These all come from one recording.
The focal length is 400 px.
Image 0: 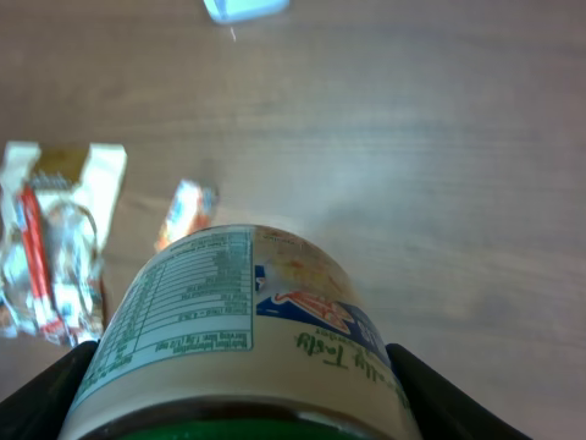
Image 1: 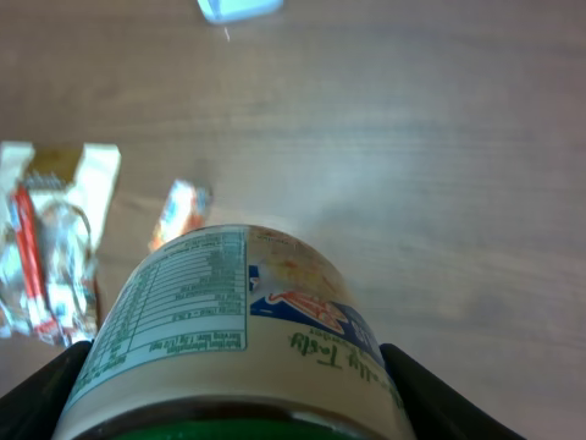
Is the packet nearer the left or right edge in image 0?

left

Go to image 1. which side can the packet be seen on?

left

